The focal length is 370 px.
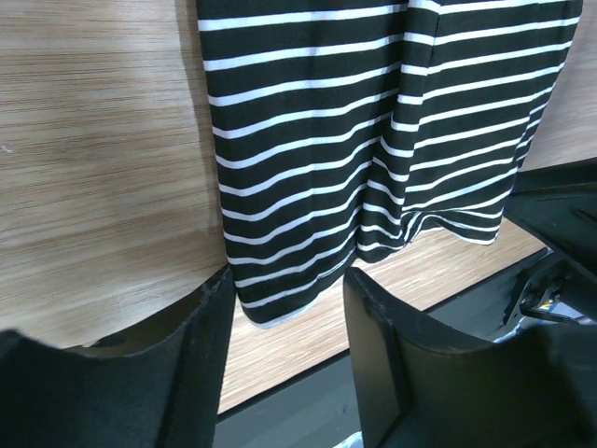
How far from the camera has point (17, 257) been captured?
0.10m

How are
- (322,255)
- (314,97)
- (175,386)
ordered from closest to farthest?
(175,386) → (314,97) → (322,255)

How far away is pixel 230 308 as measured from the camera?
13.3 centimetres

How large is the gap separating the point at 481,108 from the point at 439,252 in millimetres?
108

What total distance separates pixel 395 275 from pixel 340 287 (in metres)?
0.04

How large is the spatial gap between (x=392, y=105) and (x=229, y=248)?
8.2 cm

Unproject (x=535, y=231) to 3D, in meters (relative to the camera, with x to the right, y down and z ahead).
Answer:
(0.136, 0.003, 0.208)

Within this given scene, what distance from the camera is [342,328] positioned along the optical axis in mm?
223

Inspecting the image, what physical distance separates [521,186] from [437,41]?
128 mm

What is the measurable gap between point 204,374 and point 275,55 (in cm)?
8.9

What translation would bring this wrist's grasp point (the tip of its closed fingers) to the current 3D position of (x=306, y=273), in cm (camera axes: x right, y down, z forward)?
(0.6, 0.1, 0.2)

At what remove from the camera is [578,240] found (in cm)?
19.6

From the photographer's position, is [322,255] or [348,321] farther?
[322,255]

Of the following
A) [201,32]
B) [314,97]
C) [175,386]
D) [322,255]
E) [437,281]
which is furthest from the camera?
[437,281]

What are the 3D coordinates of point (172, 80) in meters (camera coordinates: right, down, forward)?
(-0.037, -0.042, 0.105)

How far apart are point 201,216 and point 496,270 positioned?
10.84 inches

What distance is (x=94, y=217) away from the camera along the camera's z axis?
11.1cm

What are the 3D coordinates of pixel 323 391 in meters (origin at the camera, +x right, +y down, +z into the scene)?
(0.016, 0.110, 0.242)

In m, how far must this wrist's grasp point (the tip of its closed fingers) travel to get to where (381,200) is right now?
0.05

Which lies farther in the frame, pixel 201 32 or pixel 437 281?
pixel 437 281

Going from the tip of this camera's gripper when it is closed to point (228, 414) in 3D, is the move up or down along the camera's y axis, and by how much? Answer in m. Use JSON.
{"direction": "down", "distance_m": 0.085}

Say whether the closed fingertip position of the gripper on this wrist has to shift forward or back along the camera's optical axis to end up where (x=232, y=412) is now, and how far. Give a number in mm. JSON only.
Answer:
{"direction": "forward", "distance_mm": 51}

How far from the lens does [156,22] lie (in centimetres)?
9.6

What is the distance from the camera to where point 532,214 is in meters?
0.20

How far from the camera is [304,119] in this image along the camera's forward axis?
120mm

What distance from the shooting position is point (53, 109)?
3.66 inches

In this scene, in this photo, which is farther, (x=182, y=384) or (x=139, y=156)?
(x=139, y=156)
